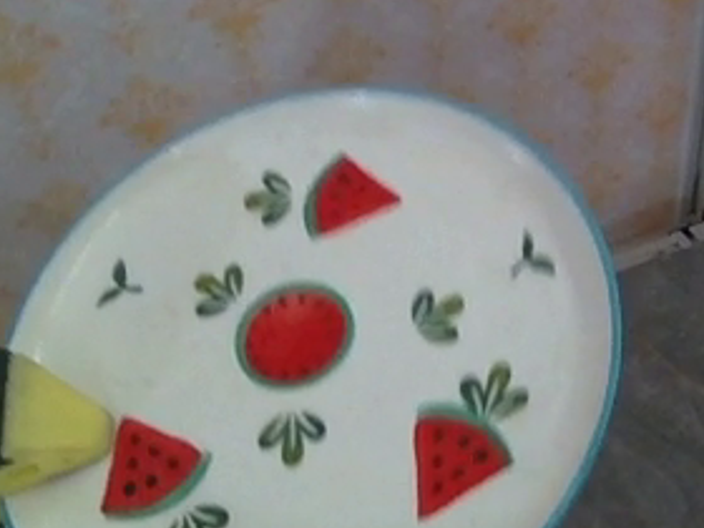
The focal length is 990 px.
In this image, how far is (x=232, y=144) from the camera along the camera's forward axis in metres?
0.374

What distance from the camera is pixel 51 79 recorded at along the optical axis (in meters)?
0.645

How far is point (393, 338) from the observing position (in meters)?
0.326

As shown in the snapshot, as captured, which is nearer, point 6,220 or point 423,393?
point 423,393

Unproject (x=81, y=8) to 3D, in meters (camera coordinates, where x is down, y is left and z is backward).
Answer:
(-0.157, 0.164, -0.623)

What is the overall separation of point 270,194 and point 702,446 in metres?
0.444

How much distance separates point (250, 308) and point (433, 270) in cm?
6.5

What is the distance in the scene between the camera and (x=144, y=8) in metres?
0.636

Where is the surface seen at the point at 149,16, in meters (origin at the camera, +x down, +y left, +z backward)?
(-0.157, 0.126, -0.638)

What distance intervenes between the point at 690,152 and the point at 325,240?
2.020ft

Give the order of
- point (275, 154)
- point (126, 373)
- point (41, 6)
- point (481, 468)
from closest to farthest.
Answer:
point (481, 468) → point (126, 373) → point (275, 154) → point (41, 6)

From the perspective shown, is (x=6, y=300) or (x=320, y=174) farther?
(x=6, y=300)

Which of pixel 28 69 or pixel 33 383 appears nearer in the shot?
pixel 33 383

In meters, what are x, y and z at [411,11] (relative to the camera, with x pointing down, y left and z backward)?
(-0.181, -0.042, -0.696)

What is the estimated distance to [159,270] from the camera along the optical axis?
0.360 m

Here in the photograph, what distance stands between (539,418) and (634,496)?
404 mm

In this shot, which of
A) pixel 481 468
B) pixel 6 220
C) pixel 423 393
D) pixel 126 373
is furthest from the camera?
pixel 6 220

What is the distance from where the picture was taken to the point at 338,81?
0.712m

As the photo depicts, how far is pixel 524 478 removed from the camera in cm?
28.3

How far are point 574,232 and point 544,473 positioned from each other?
3.17 inches

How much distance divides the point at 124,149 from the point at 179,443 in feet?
1.314

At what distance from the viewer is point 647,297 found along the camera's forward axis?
79.0 centimetres

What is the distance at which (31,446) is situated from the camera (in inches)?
12.15
